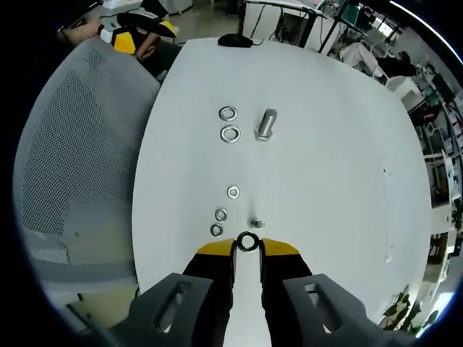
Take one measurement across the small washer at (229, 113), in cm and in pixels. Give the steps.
Physical size ≈ 3.6 cm
Opposite edges: (218, 113), (237, 113)
Size in the image = 237 − 218 = 19 px
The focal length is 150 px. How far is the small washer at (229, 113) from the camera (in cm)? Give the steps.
Depth = focal length × physical size / size in the image = 150 × 3.6 / 19 = 28.4 cm
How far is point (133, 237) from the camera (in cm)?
20.2
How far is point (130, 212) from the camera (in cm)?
23.2
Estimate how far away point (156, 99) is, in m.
0.28
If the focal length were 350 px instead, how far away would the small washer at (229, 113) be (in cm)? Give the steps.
Depth = focal length × physical size / size in the image = 350 × 3.6 / 19 = 66.3 cm
